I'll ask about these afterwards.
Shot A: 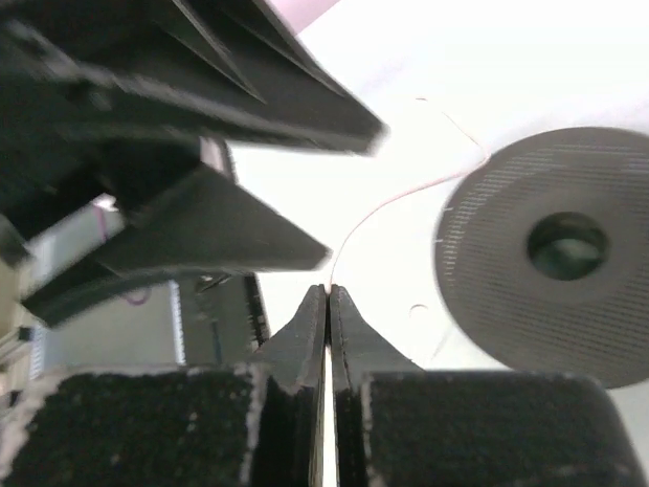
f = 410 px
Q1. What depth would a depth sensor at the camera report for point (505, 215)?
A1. I'd say 326mm.

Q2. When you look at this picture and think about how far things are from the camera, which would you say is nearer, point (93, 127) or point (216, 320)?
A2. I'd say point (93, 127).

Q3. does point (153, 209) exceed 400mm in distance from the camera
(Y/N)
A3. N.

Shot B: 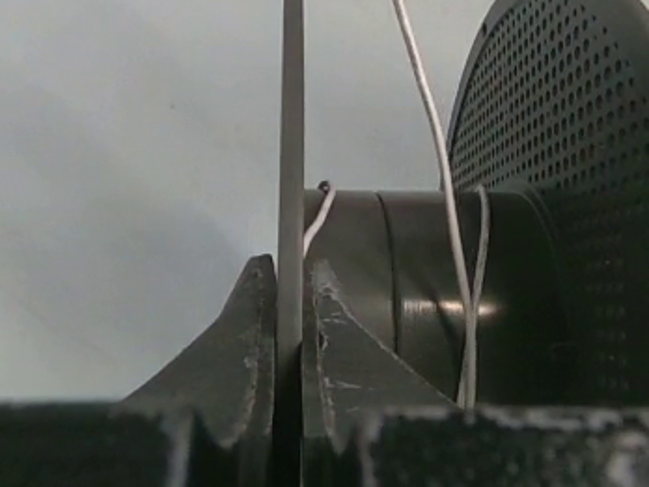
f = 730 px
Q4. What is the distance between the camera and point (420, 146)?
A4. Maybe 465mm.

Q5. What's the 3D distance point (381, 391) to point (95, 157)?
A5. Roughly 425mm.

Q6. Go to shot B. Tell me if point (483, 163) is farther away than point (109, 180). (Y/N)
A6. N.

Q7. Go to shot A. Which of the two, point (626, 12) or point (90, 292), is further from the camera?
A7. Point (626, 12) lies farther out.

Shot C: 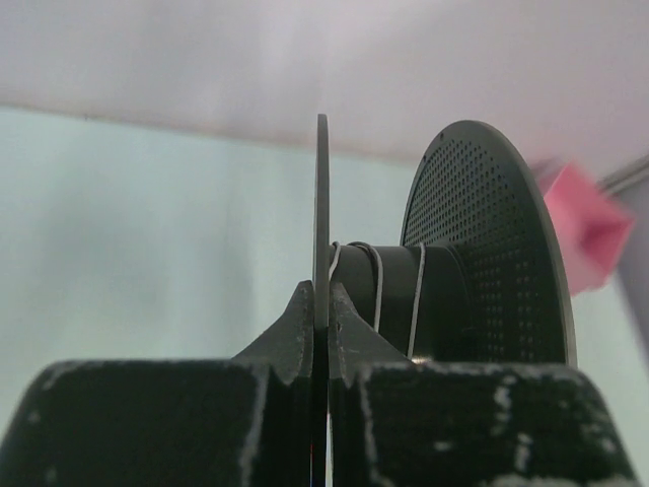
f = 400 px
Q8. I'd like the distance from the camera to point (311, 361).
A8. Point (311, 361) sits about 81mm away.

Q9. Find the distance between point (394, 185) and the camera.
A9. I'd estimate 614mm.

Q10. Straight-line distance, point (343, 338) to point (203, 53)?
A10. Somewhere around 426mm.

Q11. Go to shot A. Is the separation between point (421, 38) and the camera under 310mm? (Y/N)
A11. N.

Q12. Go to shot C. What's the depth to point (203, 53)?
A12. Around 425mm.

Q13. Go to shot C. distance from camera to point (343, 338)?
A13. Its depth is about 94mm.

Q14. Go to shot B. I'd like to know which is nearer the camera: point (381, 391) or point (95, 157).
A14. Point (381, 391).

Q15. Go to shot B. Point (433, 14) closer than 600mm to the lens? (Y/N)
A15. Y.

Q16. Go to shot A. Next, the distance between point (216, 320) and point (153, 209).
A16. approx 394mm

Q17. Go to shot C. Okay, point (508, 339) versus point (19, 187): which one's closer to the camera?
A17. Pretty sure it's point (508, 339).

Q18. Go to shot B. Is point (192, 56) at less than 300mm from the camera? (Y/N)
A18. N.

